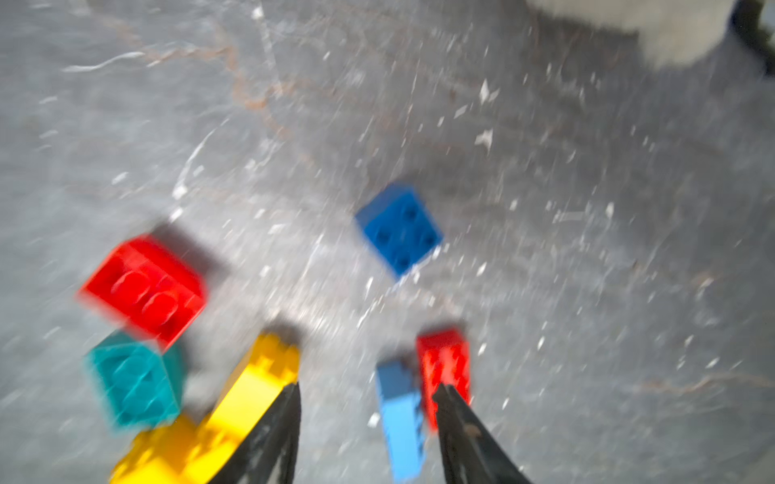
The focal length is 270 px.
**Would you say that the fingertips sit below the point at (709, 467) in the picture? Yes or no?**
No.

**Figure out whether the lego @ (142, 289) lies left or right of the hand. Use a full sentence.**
From the hand's current position, the lego @ (142, 289) is to the left.

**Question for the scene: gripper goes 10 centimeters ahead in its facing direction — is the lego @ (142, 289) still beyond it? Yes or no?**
No

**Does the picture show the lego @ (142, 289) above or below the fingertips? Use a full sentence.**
The lego @ (142, 289) appears above the fingertips in the picture.

